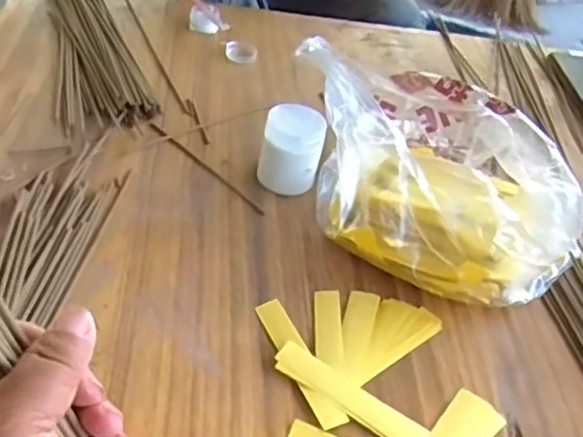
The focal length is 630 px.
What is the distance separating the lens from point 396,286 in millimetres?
525

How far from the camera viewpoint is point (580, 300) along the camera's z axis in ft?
1.770

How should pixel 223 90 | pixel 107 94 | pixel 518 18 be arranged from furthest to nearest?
pixel 518 18
pixel 223 90
pixel 107 94

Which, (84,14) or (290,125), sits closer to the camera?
(290,125)

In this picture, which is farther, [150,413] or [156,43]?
[156,43]

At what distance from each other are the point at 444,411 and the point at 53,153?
400mm

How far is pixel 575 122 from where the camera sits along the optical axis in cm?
75.8

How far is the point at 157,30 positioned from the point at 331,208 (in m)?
0.373

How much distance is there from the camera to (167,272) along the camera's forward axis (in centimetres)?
50.0

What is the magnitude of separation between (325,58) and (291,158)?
9.2cm

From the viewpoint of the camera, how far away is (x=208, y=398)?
1.392 feet

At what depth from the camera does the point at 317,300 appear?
500mm

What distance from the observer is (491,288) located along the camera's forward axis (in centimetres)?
48.4

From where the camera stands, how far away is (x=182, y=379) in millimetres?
431

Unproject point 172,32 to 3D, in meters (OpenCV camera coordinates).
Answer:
(-0.148, -0.232, 0.780)

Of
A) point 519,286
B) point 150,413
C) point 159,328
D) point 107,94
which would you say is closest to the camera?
point 150,413

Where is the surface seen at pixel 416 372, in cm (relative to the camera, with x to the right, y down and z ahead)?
(9.2, 11.3, 46.4)

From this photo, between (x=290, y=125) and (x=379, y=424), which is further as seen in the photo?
(x=290, y=125)

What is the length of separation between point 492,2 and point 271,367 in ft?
6.163

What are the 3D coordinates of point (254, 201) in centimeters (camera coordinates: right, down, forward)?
(-3.4, -1.6, 57.6)

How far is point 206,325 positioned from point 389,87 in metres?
0.302

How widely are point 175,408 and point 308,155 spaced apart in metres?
0.260

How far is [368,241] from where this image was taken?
51.1cm
